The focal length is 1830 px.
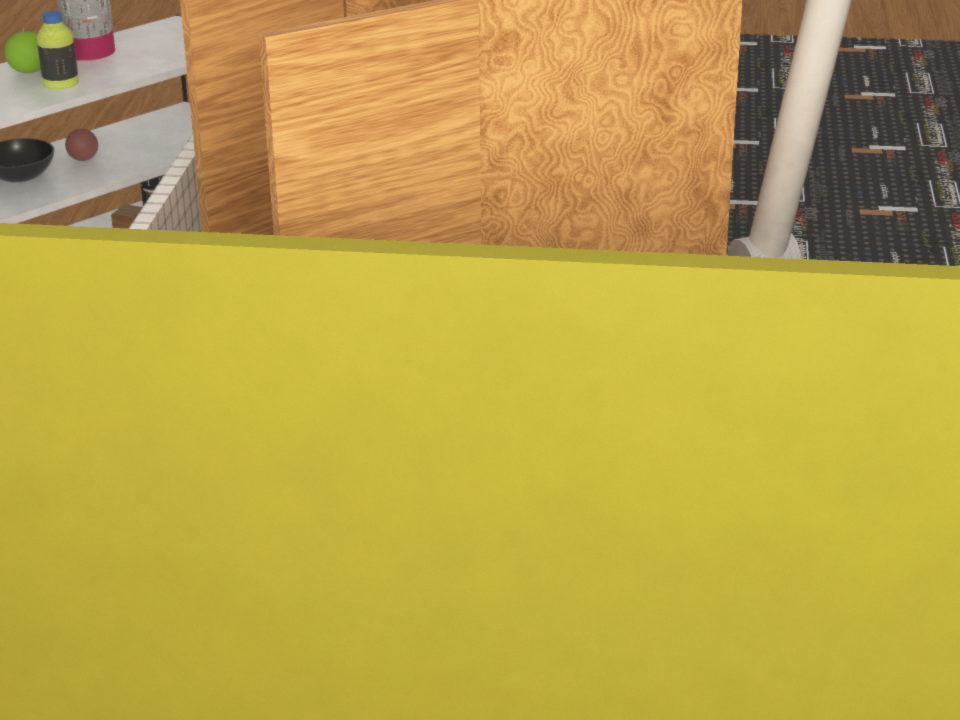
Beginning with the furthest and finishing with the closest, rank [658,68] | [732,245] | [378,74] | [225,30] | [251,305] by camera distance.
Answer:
1. [732,245]
2. [225,30]
3. [658,68]
4. [378,74]
5. [251,305]

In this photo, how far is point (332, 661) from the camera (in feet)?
4.711

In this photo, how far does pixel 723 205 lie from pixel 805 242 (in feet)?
2.308

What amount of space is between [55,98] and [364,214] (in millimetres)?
1535

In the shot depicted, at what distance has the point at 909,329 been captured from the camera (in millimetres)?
1231

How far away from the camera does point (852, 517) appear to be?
1.310 meters

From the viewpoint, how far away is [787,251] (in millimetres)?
2098

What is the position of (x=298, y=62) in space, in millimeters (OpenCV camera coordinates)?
(-150, -247, 1519)

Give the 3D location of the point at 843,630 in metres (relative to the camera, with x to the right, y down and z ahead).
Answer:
(0.270, 0.201, 1.360)

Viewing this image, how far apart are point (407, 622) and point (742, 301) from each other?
0.376 metres

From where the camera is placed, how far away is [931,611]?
134.2 cm

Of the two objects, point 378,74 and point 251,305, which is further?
point 378,74

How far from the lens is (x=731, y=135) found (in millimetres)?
1747

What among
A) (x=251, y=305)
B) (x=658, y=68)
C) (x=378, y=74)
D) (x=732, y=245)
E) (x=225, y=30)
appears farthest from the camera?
(x=732, y=245)

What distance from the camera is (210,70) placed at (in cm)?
189.2

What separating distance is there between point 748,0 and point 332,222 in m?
4.630

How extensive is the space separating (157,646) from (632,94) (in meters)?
0.659

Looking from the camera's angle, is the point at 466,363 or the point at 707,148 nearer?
the point at 466,363

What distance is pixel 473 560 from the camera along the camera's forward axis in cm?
137.1

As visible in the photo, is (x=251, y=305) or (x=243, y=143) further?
(x=243, y=143)

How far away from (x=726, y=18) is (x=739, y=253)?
46.7cm

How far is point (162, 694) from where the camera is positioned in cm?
147.5

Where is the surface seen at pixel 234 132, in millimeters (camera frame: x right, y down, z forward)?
(-260, -241, 1943)
